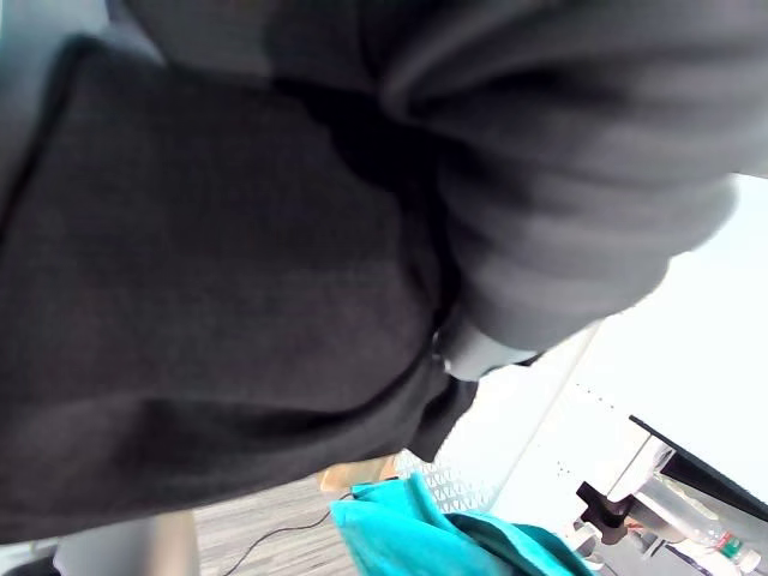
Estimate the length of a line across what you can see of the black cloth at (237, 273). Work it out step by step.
Physical size ≈ 8.1 cm
Endpoints: (237, 88), (237, 495)
Size in pixels = 495 - 88 = 407 px
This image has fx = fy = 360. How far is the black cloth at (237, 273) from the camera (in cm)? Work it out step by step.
Distance = focal length × physical size / size in pixels = 360 × 8.1 / 407 = 7.2 cm
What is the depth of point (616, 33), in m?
0.039
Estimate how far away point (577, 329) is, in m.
0.077
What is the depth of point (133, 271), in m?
0.061
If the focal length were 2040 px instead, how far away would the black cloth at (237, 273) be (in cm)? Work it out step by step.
Distance = focal length × physical size / size in pixels = 2040 × 8.1 / 407 = 40.6 cm
